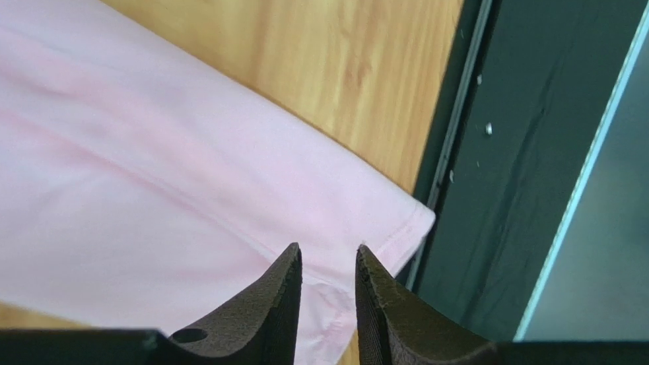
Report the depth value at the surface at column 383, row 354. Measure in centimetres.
About 6.4 cm from the camera.
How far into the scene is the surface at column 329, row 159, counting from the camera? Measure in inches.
The camera is 11.5 in from the surface at column 329, row 159.
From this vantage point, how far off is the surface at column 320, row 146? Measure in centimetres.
Somewhere near 28.7 cm.
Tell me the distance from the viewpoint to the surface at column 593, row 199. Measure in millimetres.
I'd say 360 mm.
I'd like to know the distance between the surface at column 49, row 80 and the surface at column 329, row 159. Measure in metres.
roughly 0.167 m
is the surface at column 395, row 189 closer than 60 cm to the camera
Yes.
